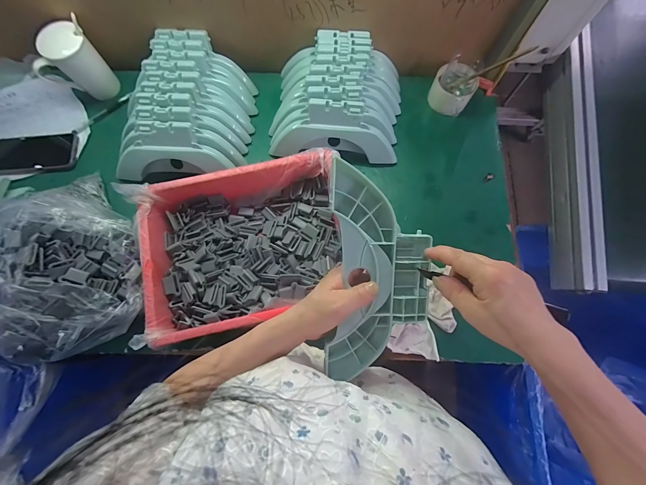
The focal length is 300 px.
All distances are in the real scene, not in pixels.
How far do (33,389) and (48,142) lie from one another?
53.4 cm

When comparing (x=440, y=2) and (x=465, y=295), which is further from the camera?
(x=440, y=2)

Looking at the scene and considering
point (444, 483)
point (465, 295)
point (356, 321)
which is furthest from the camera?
point (356, 321)

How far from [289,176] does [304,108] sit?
132 millimetres

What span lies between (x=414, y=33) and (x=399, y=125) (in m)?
0.163

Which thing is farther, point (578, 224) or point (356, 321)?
point (578, 224)

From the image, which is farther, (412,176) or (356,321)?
(412,176)

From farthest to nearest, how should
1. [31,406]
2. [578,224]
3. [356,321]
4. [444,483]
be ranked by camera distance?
1. [578,224]
2. [31,406]
3. [356,321]
4. [444,483]

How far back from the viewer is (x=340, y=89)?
1.735 feet

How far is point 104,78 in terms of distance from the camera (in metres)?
0.617

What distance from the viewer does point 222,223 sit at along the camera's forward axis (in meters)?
0.567

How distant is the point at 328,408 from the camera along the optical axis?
0.264 m

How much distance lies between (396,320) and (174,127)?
1.577 feet

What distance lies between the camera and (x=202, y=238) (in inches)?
21.36

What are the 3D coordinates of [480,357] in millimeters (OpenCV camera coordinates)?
(265, 193, 505)

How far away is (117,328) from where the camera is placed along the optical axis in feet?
1.548

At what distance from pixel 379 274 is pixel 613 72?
1225 millimetres

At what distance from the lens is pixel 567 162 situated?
569 millimetres

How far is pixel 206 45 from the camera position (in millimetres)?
562

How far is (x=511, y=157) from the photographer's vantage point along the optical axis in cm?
145.9

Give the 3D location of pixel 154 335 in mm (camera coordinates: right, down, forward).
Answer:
(-254, 140, 451)

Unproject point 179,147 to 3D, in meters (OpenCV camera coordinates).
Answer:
(-0.263, -0.174, 0.547)

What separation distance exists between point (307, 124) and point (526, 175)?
1270mm
